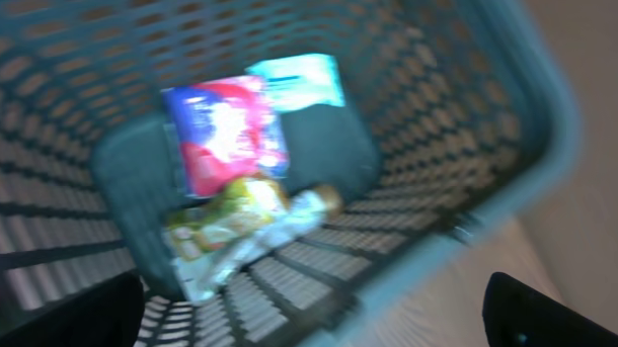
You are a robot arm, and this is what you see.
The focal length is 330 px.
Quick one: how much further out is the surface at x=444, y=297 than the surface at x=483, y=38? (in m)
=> around 0.214 meters
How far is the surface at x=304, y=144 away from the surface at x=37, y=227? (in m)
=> around 0.315 meters
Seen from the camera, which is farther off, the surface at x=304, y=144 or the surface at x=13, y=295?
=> the surface at x=304, y=144
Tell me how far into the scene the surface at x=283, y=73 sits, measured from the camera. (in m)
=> around 0.449 meters
